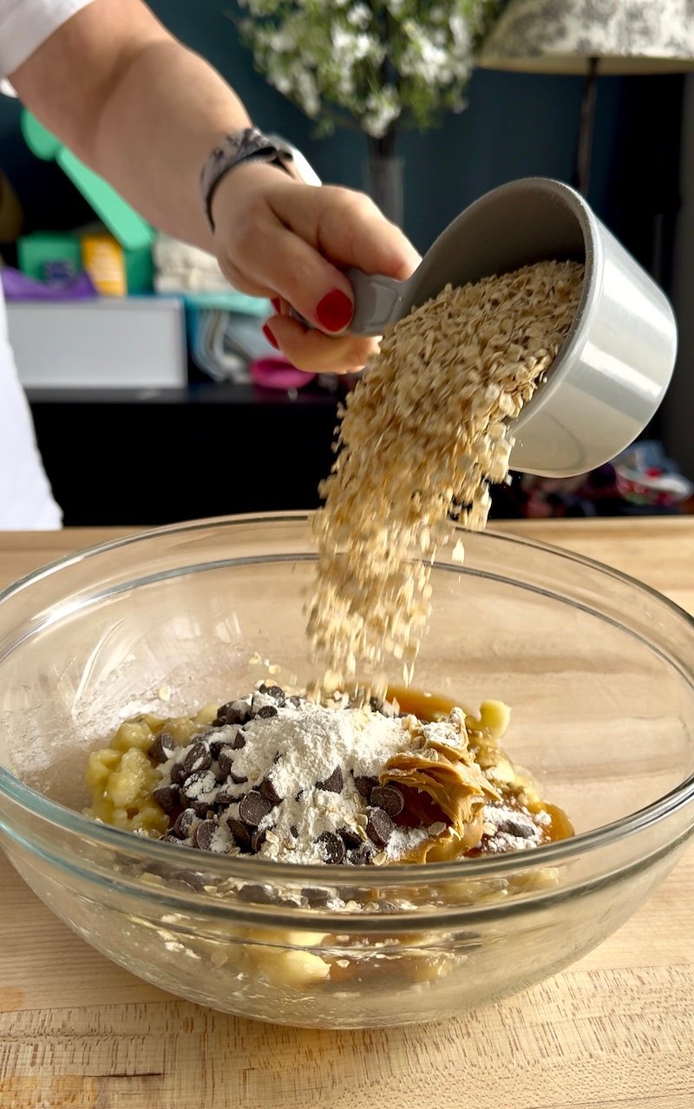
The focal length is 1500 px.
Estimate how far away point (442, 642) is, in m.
0.571
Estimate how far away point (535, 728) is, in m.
0.546
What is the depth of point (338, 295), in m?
0.550
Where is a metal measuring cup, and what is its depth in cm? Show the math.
Pixel: (595, 342)
Endpoints: (458, 218), (646, 421)
Span in pixels = sqrt((646 - 458)^2 + (421 - 218)^2) = 277 px
Physical span: about 9.5 cm
Depth = focal length * physical span / span in pixels = 1500 * 9.5 / 277 = 51.4 cm
